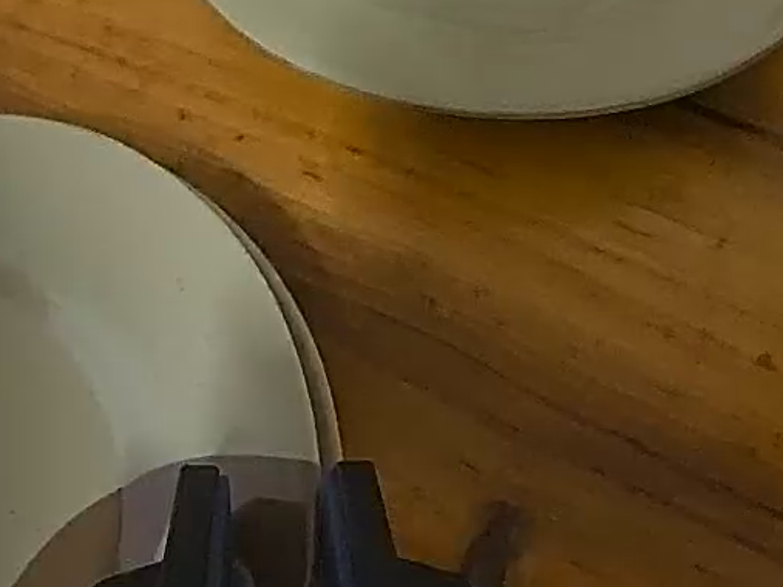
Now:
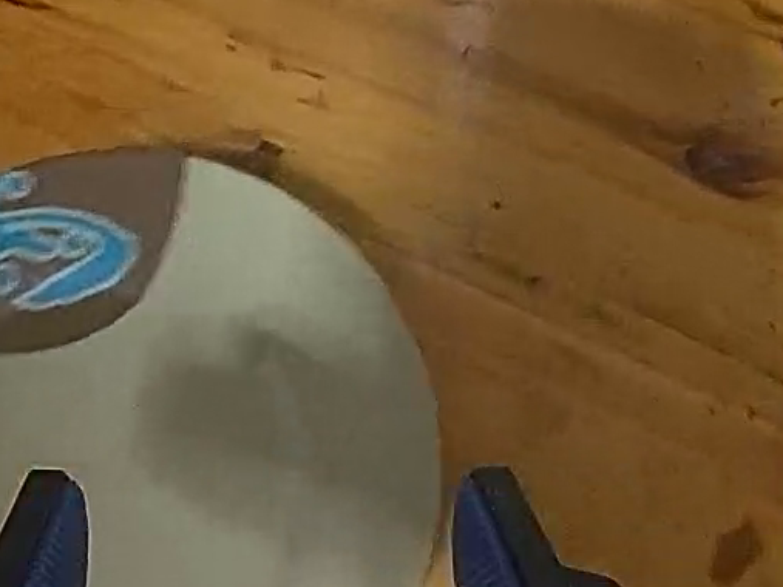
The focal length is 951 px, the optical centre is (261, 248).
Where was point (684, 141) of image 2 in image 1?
out of view
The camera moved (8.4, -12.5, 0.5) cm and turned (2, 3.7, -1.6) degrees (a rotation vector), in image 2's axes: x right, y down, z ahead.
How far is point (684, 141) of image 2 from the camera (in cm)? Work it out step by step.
In image 1: out of view, so can't triangulate
Estimated depth ~ 22.2 cm
